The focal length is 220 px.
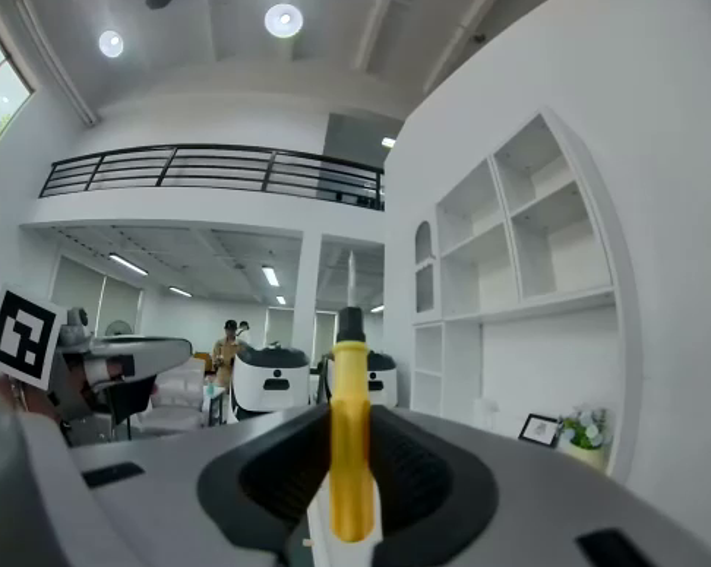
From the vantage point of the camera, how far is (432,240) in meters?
1.134

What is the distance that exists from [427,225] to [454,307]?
1.607 feet

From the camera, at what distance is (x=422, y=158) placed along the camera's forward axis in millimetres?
1925

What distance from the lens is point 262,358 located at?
1.340 meters

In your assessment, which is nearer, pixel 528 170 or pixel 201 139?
pixel 528 170

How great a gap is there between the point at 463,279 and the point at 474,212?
426 mm

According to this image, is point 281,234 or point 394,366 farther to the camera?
point 281,234

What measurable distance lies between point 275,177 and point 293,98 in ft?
6.301

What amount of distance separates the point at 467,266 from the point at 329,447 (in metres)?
1.179

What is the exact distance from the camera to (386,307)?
7.792 ft

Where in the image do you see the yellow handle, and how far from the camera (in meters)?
[348,449], 0.091 meters

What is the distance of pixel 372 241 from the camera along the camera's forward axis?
2.697 meters

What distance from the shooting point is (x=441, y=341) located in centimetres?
122.2

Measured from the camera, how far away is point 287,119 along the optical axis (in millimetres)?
3364

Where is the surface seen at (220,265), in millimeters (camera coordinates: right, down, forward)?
(-2713, -396, 4028)

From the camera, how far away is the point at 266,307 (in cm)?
636.3

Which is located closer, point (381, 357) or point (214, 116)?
point (381, 357)

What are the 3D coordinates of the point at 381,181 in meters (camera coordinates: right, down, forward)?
(0.397, -1.586, 3.276)
